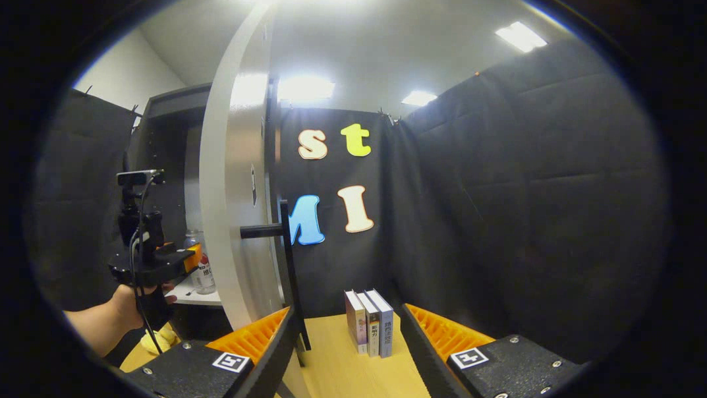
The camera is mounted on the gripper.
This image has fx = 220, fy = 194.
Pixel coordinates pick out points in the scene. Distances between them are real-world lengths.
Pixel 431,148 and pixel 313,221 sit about 30.5 inches from each other.
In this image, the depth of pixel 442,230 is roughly 36.9 inches.
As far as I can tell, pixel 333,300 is 39.0 inches from the camera.
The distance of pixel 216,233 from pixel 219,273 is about 0.9 inches.
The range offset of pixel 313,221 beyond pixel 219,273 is 40.6 inches.
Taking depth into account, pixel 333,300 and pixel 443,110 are 50.2 inches apart.
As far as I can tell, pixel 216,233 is 3.4 inches from the camera.
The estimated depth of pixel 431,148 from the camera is 40.8 inches.
